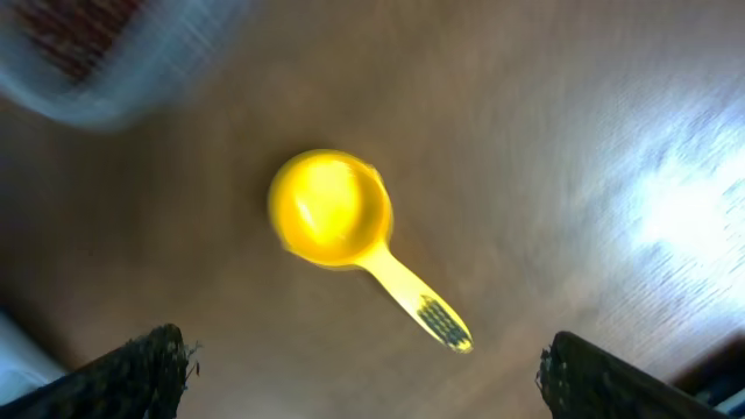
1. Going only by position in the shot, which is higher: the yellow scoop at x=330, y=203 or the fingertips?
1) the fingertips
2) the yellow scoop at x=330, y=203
2
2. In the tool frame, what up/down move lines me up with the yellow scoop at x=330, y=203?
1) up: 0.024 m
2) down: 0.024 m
2
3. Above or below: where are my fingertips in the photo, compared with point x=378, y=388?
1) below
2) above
2
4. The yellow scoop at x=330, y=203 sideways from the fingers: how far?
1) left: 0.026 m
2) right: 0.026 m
1
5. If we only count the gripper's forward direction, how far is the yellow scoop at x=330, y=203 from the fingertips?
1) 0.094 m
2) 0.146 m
2
